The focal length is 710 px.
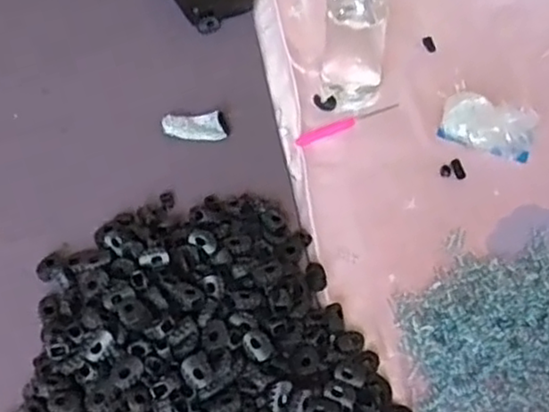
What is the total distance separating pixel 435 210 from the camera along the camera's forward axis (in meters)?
0.60

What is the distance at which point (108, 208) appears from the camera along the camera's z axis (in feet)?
1.98

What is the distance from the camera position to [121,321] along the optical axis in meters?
0.48

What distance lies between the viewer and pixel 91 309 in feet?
1.60

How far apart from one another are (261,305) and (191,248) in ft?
0.23

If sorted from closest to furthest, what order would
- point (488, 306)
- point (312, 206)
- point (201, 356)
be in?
point (201, 356) < point (488, 306) < point (312, 206)

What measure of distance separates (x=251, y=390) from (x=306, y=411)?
0.04m

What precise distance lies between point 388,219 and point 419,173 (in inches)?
2.55

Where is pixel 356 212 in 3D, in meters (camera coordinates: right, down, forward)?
(0.070, 0.006, 0.591)

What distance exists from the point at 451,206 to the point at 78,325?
31.7 centimetres

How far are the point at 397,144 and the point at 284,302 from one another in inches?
8.51

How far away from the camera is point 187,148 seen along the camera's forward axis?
0.64m

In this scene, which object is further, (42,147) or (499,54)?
(499,54)

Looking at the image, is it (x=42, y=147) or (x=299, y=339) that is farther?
(x=42, y=147)

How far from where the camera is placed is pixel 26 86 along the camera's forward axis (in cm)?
68.8

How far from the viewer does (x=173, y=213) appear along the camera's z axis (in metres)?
0.59

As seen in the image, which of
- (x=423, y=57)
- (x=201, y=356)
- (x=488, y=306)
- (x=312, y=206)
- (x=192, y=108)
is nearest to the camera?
(x=201, y=356)

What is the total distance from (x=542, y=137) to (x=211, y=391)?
0.40 m

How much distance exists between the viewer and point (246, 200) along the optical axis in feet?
1.91

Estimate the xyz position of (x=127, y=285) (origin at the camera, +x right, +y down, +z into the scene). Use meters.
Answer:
(-0.103, 0.056, 0.500)

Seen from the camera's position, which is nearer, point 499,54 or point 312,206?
point 312,206

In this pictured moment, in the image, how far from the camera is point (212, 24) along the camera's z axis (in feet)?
2.37

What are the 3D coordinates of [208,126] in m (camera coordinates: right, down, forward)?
(-0.059, -0.072, 0.639)
